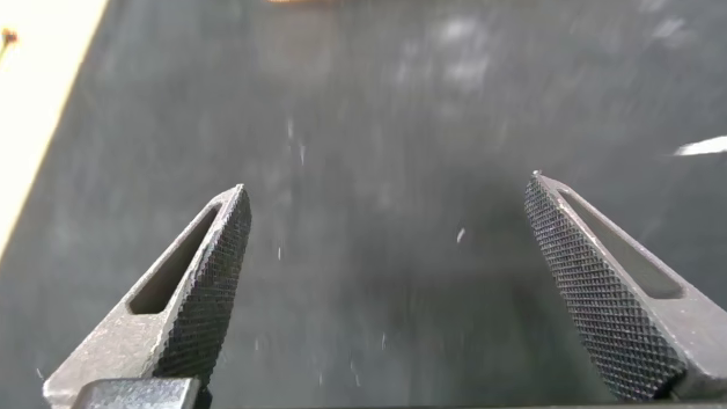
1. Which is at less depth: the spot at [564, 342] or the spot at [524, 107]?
the spot at [564, 342]
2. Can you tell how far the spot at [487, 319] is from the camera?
about 8.3 in
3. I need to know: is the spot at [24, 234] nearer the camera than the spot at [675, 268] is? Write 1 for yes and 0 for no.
0
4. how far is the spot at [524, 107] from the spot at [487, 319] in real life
about 6.4 in
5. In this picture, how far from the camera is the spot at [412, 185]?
about 10.1 in
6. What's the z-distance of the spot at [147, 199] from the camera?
about 10.7 in
